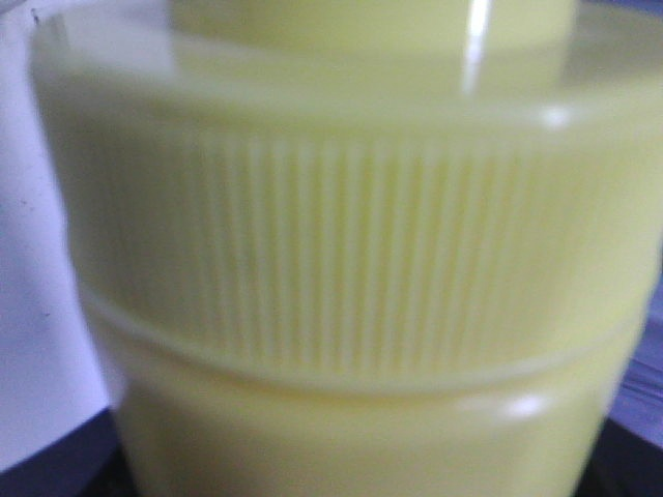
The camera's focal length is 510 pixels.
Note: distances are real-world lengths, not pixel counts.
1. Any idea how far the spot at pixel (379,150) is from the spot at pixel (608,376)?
About 0.129 m, straight-line.
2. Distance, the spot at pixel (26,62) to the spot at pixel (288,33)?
It's about 0.117 m.
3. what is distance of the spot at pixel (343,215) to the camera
Roughly 0.083 m from the viewpoint.
